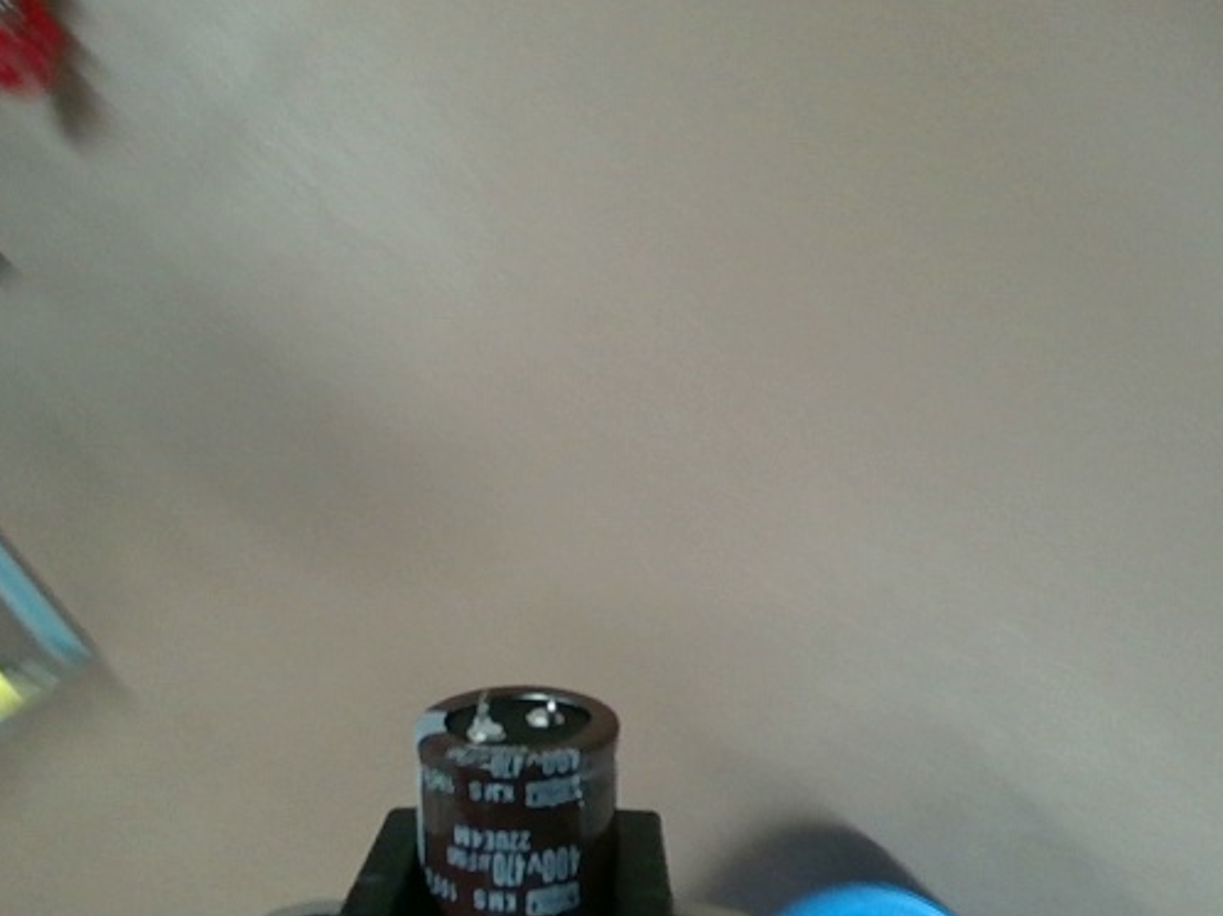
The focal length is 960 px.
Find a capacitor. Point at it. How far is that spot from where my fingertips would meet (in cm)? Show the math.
Where the fingertips would meet: at (520, 898), depth: about 16.4 cm
Capacitor: at (514, 863), depth: about 13.1 cm
Ahead = object depth - fingertip depth = 13.1 - 16.4 = -3.3 cm
Right of the fingertips: about 0.1 cm
Down from the fingertips: about -1.7 cm
Total distance = sqrt(ahead^2 + right^2 + down^2) = sqrt((-3.3)^2 + 0.1^2 + (-1.7)^2) = 3.7 cm
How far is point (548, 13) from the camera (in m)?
0.289
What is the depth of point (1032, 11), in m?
0.285
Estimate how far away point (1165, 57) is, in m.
0.286
